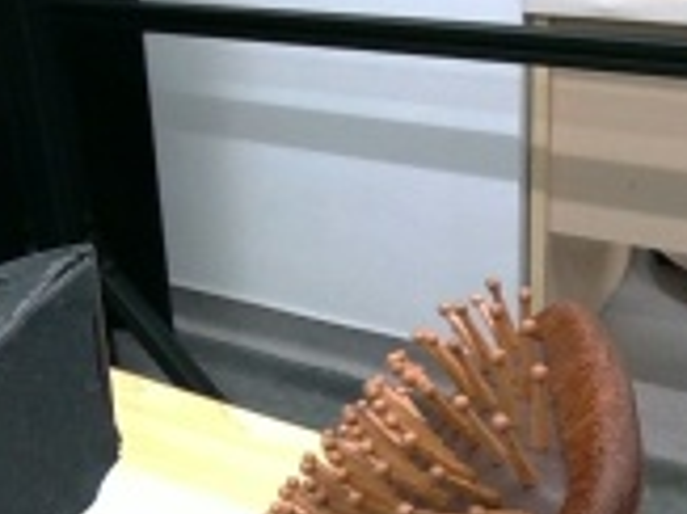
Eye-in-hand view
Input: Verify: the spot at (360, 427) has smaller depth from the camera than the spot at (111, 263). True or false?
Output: true
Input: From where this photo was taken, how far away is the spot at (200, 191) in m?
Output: approx. 1.76m
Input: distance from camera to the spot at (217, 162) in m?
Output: approx. 1.71m
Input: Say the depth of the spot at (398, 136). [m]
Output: approx. 1.50m
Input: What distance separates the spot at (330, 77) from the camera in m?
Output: approx. 1.52m
